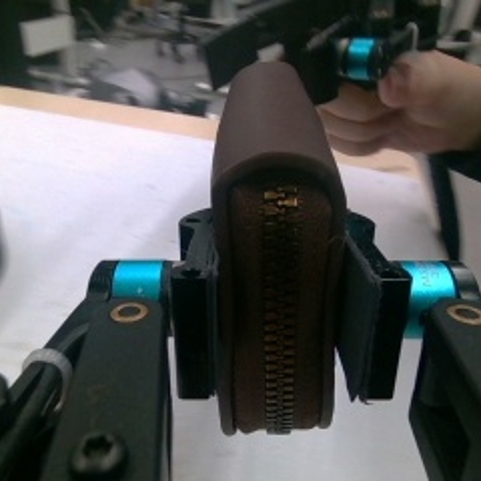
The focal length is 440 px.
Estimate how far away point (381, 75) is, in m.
0.180
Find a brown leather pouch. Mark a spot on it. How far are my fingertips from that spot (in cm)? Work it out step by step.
Where the fingertips would meet: at (271, 269), depth ≈ 11.4 cm
Brown leather pouch: at (277, 189), depth ≈ 8.1 cm
Forward = object depth - fingertip depth = 8.1 - 11.4 = -3.3 cm
Right of the fingertips ≈ -0.2 cm
Down from the fingertips ≈ -1.7 cm
Total distance = sqrt(forward^2 + right^2 + down^2) = sqrt((-3.3)^2 + (-0.2)^2 + (-1.7)^2) = 3.7 cm
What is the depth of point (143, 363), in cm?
6.1
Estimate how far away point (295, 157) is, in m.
0.081
